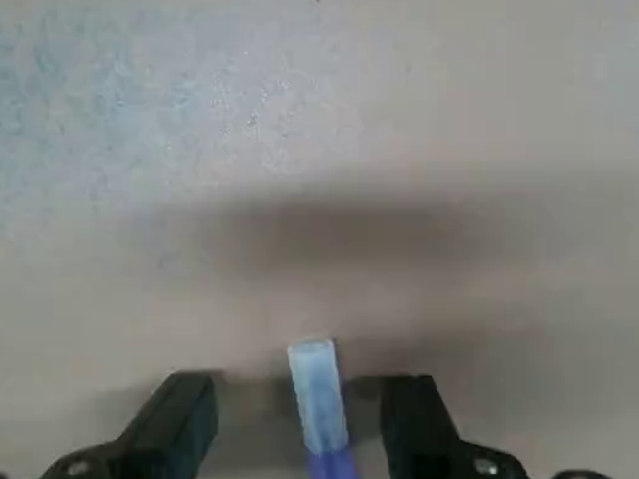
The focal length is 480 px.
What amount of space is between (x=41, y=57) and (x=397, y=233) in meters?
0.125

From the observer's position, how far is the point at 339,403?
159 mm

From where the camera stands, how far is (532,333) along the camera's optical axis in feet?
0.526

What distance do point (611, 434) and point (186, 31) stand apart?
0.198m

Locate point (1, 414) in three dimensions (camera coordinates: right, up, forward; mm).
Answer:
(-109, -60, 165)

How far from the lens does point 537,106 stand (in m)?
0.151

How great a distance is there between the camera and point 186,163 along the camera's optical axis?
0.154 meters

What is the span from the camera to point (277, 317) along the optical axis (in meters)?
0.160

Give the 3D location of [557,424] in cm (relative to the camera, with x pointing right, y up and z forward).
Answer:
(8.4, -6.6, 16.5)

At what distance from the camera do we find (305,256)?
0.157 m

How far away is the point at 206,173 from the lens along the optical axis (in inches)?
6.06

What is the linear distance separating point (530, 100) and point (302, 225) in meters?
0.084

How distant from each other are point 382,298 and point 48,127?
12.0cm

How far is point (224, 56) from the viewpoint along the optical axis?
0.149 metres

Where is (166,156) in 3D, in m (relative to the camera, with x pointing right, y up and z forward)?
(-0.049, 0.026, 0.153)

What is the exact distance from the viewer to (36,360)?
0.532 ft

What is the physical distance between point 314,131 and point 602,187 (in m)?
0.097
